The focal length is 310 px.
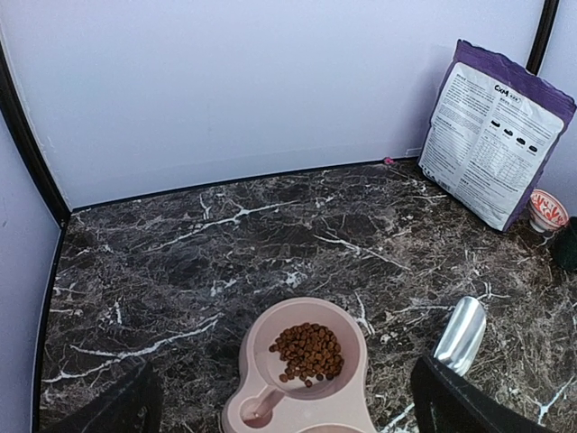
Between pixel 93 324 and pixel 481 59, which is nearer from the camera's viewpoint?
pixel 93 324

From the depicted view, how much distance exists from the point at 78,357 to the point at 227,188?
1.315ft

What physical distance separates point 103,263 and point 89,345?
0.146 metres

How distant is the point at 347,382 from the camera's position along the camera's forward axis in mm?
300

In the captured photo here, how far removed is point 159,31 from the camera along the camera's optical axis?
401 millimetres

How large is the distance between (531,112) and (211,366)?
2.082ft

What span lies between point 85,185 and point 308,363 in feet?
1.746

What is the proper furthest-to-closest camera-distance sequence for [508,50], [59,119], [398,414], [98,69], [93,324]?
[508,50], [59,119], [98,69], [93,324], [398,414]

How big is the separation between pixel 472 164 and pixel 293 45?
393mm

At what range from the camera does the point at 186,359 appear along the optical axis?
0.357m

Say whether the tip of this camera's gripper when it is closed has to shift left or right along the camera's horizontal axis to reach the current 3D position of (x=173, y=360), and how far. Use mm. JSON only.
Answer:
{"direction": "left", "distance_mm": 141}

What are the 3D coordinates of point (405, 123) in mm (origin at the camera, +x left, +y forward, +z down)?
(-286, 652, -218)

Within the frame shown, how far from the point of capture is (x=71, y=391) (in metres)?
0.302

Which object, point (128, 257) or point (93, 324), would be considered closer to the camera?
point (93, 324)

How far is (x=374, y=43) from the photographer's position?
1.654 ft

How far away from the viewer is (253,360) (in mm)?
314

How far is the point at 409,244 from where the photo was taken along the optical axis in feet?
1.651

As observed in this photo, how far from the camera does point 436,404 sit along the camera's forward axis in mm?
74

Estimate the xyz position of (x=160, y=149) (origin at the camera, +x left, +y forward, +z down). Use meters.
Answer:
(0.228, 0.544, -0.129)

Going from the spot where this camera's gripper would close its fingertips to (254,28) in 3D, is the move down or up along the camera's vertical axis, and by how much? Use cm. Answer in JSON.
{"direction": "up", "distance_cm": 36.4}

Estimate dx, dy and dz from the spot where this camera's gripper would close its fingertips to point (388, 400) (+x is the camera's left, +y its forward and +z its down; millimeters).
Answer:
(-130, 229, 171)

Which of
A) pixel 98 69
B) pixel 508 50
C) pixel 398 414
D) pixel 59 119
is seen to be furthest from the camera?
pixel 508 50

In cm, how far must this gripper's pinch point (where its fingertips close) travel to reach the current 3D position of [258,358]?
25.7

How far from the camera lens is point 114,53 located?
0.401 m

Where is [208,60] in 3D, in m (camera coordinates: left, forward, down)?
(0.120, 0.459, -0.260)

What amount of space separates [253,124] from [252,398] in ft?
1.508

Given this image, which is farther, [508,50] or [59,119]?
[508,50]
